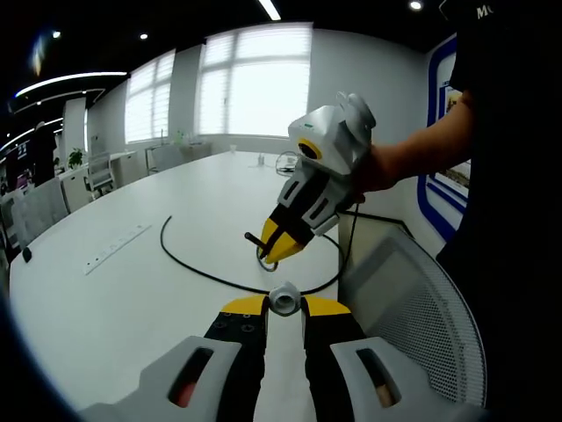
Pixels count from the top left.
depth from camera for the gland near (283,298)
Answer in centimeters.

12.6

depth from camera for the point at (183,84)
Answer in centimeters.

226.1

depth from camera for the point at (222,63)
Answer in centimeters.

202.9

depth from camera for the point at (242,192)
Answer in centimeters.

83.4

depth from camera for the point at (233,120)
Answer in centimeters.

238.7

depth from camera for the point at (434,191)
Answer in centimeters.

153.9

